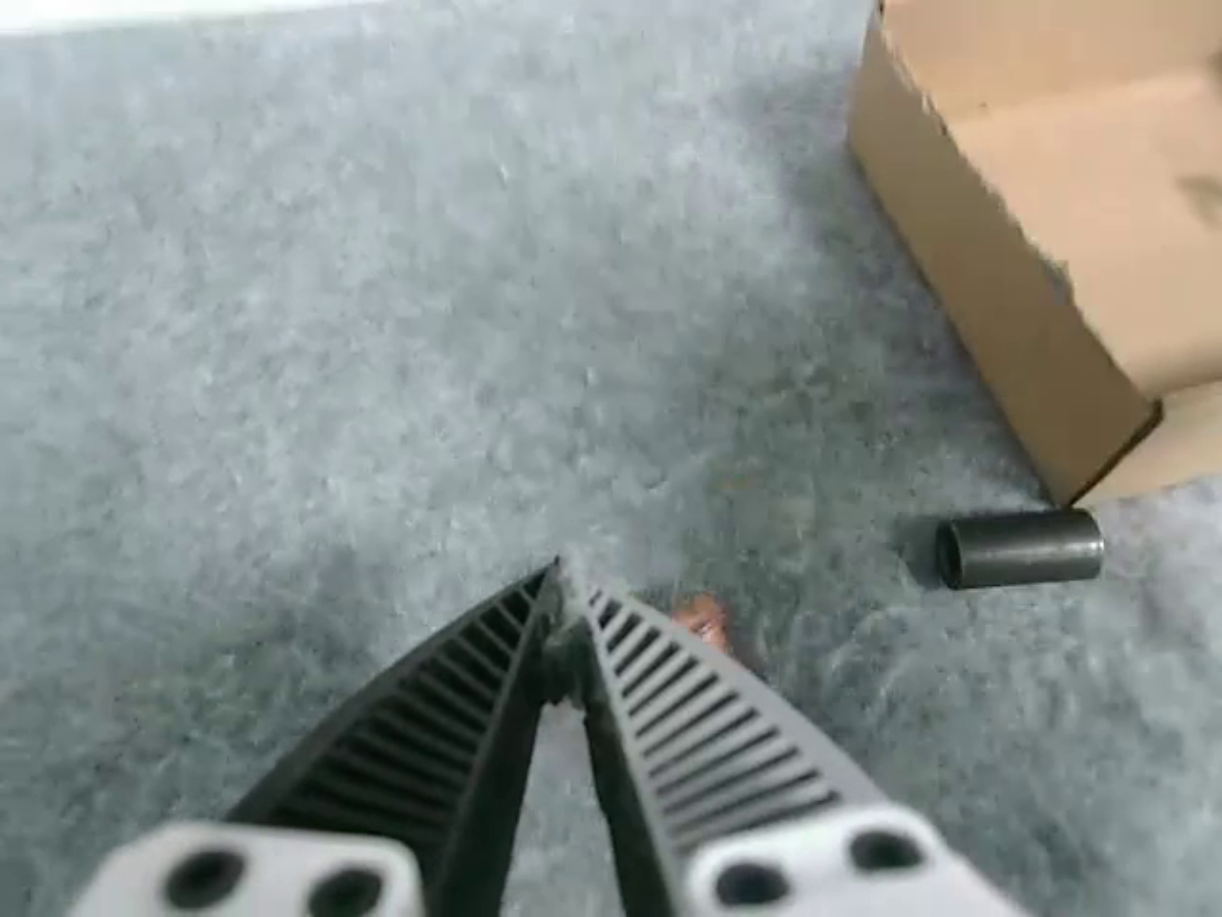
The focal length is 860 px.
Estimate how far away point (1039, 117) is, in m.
0.294
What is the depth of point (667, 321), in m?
0.261
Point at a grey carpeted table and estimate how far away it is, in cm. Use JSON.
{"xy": [285, 384], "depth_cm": 25.5}
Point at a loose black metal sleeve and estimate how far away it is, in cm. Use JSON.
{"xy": [1024, 549], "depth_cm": 20.5}
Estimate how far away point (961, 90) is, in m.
0.288
